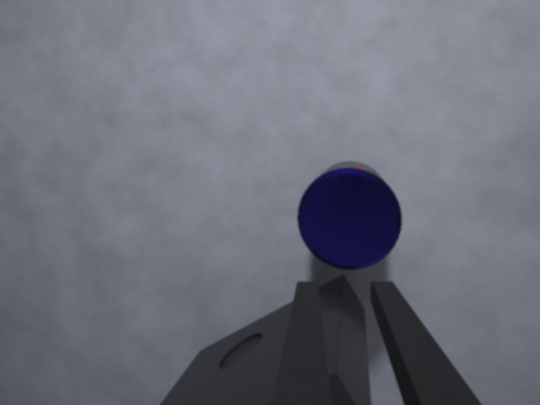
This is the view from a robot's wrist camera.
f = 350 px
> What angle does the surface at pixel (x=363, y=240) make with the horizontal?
Around 0 degrees
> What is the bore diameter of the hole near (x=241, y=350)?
Around 46 mm
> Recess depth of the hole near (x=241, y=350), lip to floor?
Around 4 mm
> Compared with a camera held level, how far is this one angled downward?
Around 74 degrees
